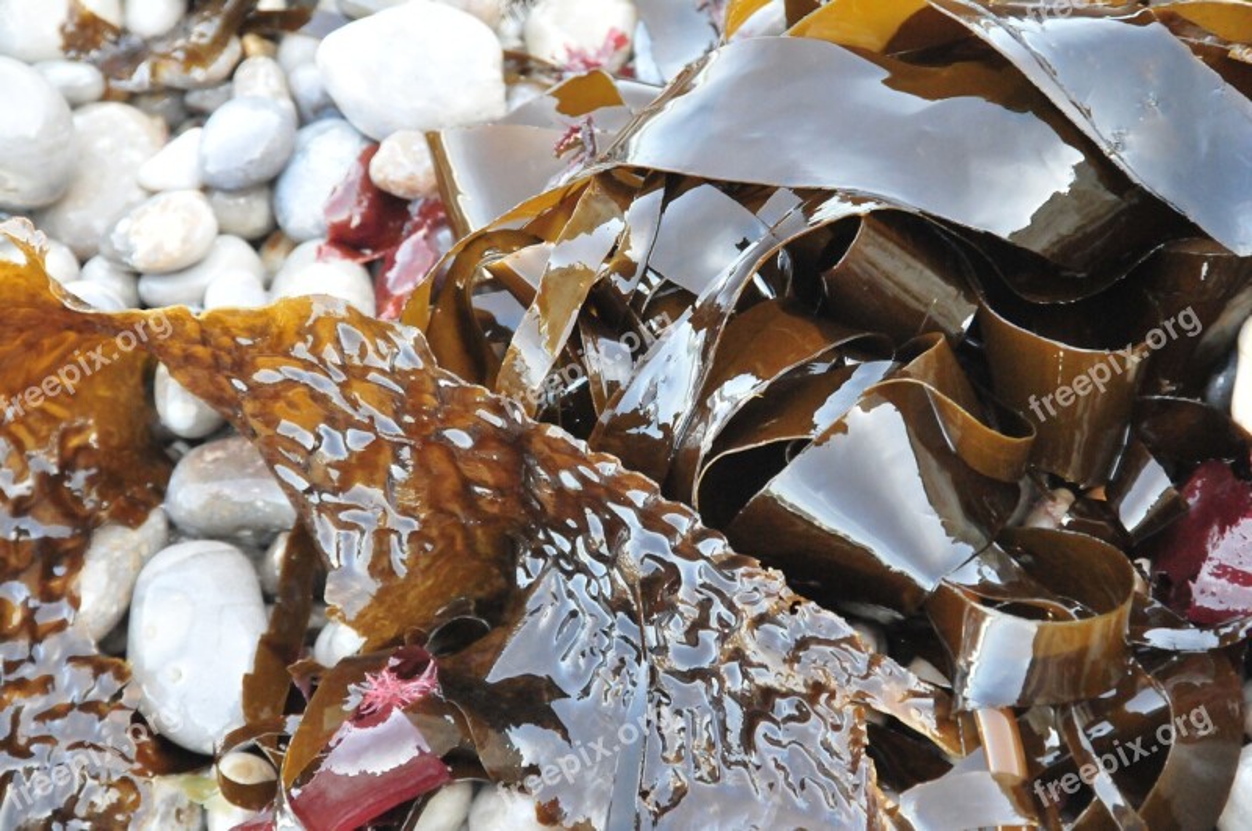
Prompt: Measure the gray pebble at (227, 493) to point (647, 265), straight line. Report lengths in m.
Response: 0.148 m

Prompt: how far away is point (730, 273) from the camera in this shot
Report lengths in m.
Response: 0.496 m

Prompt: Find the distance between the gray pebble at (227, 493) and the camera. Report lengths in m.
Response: 0.539 m

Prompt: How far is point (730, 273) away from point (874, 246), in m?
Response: 0.041 m

